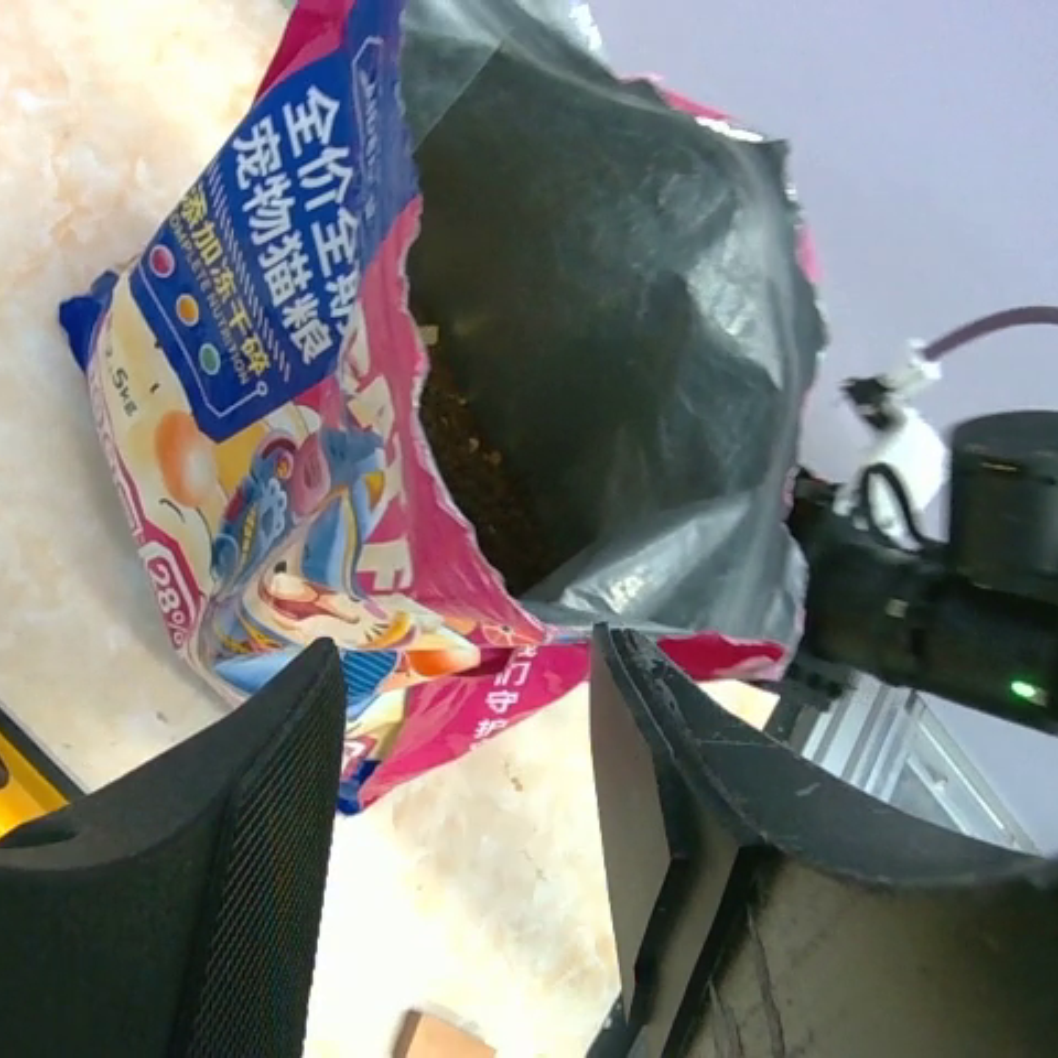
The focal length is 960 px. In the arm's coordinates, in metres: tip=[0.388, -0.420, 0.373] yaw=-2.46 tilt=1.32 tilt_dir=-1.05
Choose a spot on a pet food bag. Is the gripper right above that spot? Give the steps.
Pet food bag: at (452, 340)
Going straight down, the gripper lands at: (74, 834)
Offset right in the image ≈ 0.120 m
Offset up in the image ≈ 0.230 m
Image right, in the arm's axes = (cos(yaw), sin(yaw)) = (cos(-2.46), sin(-2.46)) = (-0.777, -0.630)
Image up, in the arm's axes = (-sin(yaw), cos(yaw)) = (0.630, -0.777)
Move = offset right × image right + offset up × image up = 0.120 × (-0.777, -0.630) + 0.230 × (0.630, -0.777) = (0.052, -0.254) m
Goal = tip + move = (0.388, -0.420) + (0.052, -0.254) = (0.440, -0.674) m
Length of the move = √(0.052² + (-0.254)²) = 0.259 m
Lined up (within 0.02 m)? 0.259 ≥ 0.02, so no
